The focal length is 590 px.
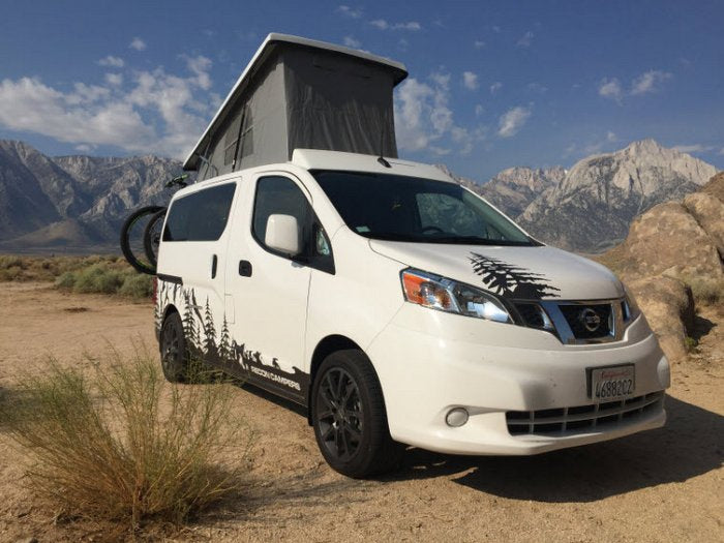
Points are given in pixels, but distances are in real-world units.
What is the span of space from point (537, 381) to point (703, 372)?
4351 mm

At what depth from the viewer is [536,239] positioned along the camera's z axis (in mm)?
4504

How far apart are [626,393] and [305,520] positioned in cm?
186

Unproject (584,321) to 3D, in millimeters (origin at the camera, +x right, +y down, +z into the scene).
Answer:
(1221, 272, 3236)

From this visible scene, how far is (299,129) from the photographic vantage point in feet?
24.1

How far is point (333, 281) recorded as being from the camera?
3586 mm

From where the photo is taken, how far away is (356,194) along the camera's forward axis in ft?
13.5

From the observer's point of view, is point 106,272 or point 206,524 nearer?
point 206,524

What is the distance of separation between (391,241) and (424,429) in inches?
45.8

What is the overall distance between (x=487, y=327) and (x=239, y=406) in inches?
110

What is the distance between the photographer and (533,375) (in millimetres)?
2971

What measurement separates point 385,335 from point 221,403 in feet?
3.39

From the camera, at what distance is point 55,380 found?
3137 millimetres

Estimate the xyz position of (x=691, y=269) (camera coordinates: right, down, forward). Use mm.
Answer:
(5839, -37, 10469)

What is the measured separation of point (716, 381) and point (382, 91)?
5377 mm

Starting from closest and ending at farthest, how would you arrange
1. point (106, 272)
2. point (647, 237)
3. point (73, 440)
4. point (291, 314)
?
point (73, 440) → point (291, 314) → point (647, 237) → point (106, 272)

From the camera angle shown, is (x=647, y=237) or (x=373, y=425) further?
(x=647, y=237)

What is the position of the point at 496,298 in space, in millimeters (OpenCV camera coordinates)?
(707, 141, 3092)

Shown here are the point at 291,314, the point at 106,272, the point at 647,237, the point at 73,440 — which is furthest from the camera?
the point at 106,272

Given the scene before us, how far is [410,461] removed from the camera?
3.84 m

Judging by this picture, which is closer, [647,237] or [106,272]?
[647,237]

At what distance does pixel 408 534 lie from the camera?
112 inches

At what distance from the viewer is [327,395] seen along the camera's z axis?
3600 mm
